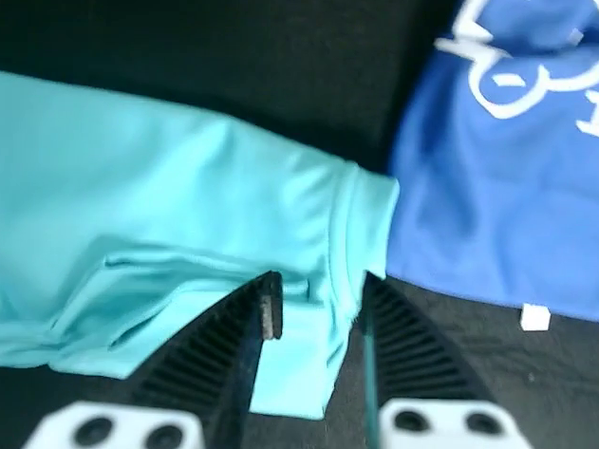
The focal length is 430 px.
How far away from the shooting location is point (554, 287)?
22.2 cm

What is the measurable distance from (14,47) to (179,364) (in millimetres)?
188

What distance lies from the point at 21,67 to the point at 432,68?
0.191 m

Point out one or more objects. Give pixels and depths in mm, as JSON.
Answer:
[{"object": "teal shirt", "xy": [168, 205], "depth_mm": 207}]

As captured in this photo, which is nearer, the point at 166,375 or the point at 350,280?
the point at 166,375

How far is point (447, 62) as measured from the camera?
0.635 ft

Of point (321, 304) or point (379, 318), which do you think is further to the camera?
point (321, 304)

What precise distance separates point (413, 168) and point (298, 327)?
0.093m

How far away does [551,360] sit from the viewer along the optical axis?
0.250 meters

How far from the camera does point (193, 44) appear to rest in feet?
0.667

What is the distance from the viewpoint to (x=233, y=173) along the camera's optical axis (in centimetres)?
20.3

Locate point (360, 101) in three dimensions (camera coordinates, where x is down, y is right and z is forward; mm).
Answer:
(-60, 30, 207)

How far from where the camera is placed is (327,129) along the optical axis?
0.214 m

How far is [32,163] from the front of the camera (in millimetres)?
206

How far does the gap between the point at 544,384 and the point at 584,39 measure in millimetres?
193

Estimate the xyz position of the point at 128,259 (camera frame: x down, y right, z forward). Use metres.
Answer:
(0.017, -0.080, 0.204)

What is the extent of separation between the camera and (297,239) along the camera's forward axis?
0.198m
